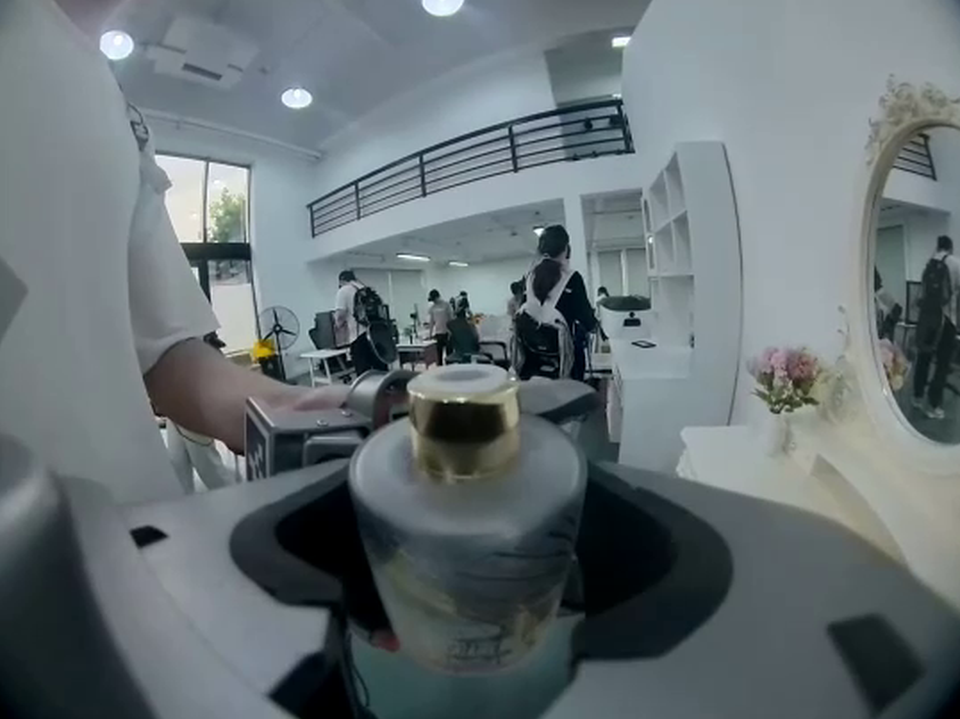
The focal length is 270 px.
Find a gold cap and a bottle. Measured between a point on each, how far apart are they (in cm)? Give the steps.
Gold cap: at (464, 407), depth ≈ 7.3 cm
Bottle: at (468, 493), depth ≈ 7.1 cm
Difference in the image plane ≈ 2.6 cm
Depth difference = 7.3 − 7.1 = 0.2 cm
Straight-line distance = √(difference in the image plane² + depth difference²) = √(2.6² + 0.2²) = 2.6 cm
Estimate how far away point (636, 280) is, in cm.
480.9
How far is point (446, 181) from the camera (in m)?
3.796
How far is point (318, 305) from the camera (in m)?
5.436
